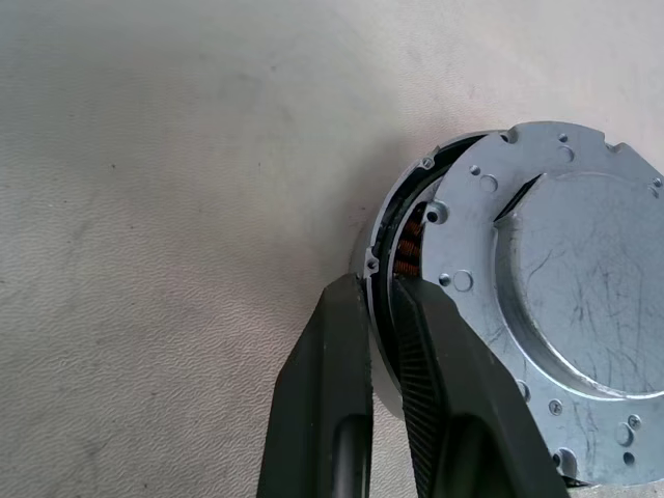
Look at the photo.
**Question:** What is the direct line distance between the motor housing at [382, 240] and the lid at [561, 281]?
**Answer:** 4.4 centimetres

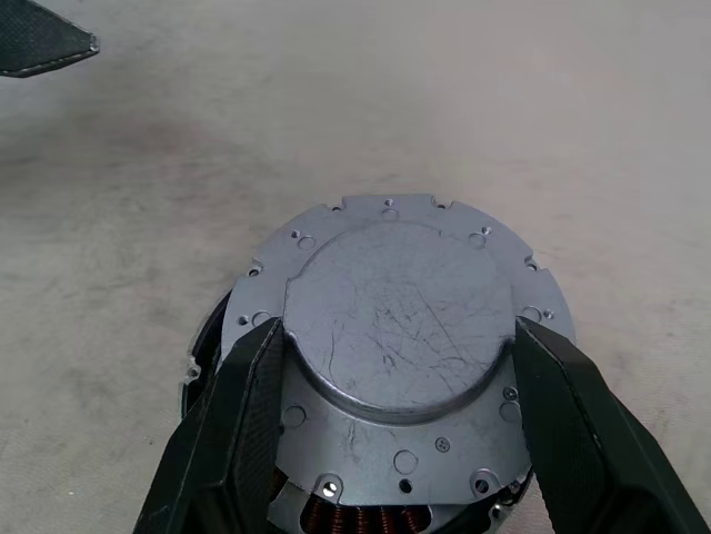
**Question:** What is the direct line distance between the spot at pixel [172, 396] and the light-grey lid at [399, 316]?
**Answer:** 6.9 centimetres

